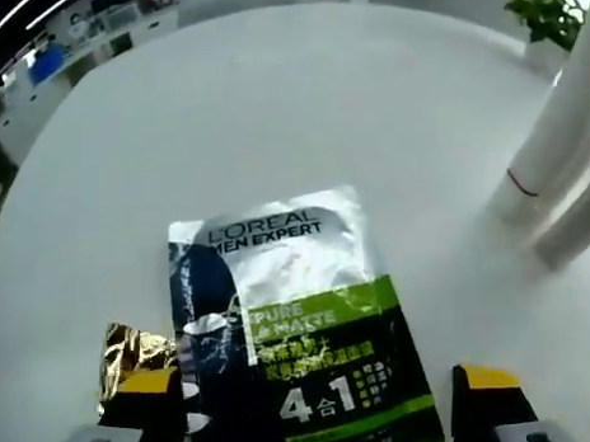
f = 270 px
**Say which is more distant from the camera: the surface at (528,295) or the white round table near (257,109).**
white round table near (257,109)

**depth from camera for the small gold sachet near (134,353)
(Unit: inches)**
4.6

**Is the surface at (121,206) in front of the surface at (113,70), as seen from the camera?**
yes

